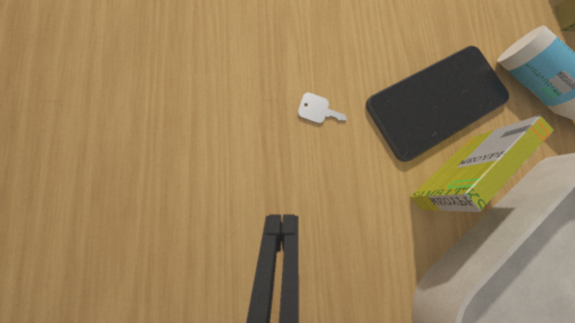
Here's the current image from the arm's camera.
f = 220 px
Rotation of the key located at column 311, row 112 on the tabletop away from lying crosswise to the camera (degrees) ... 18 deg
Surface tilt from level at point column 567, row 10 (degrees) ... 90 deg
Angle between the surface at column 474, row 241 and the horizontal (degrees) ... 90 deg
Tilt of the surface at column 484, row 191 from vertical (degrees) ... 90 deg
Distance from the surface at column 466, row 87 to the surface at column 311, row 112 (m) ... 0.174 m
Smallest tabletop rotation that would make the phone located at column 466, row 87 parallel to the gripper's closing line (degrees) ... 29 deg
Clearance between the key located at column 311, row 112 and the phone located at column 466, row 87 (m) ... 0.025 m
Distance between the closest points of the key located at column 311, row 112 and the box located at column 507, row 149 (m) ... 0.098 m
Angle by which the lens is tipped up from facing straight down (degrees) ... 12 deg
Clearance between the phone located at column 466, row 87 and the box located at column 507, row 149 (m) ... 0.013 m
